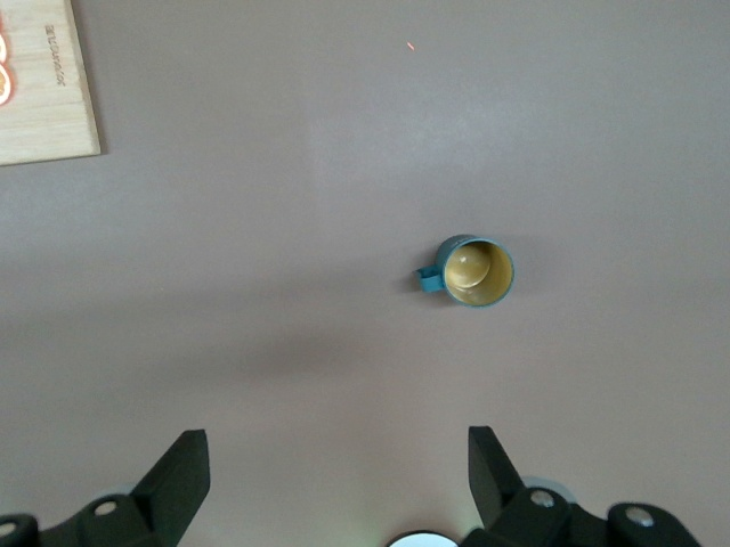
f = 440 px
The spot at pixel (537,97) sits 22.0 inches from the camera.
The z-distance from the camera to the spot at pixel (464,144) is 22.5 inches.
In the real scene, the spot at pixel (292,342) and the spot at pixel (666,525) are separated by 21.9 inches, point to point.
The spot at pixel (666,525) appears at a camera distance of 3.6 inches.
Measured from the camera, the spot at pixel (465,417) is 25.1 inches away.
